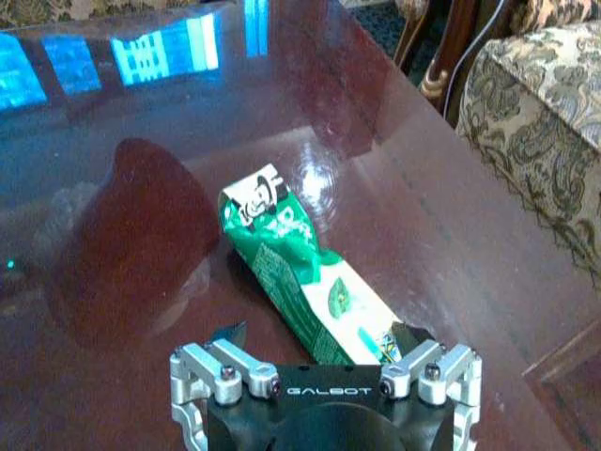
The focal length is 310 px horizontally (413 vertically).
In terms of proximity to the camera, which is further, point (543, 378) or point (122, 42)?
point (122, 42)

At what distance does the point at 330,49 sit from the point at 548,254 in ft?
1.211

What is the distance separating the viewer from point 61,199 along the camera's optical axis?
0.299 m

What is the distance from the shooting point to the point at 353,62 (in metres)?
0.481

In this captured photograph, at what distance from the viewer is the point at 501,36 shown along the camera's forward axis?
743 millimetres

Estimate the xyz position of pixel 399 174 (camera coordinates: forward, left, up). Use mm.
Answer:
(362, -114, 51)

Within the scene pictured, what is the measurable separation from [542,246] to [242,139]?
0.347 m

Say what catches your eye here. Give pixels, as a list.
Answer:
- green packet (300, 276)

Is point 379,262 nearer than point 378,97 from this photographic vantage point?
Yes

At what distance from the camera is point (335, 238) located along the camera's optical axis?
0.305 metres

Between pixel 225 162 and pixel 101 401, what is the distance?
0.678ft

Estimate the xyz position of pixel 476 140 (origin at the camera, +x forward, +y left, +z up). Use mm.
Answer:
(780, -445, 176)

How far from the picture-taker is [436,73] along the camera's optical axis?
920mm

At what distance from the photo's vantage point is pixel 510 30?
73.3 cm

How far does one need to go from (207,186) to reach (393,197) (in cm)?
20.5

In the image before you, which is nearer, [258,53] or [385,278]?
[385,278]

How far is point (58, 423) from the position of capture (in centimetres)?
20.4

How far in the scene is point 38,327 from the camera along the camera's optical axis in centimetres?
23.4
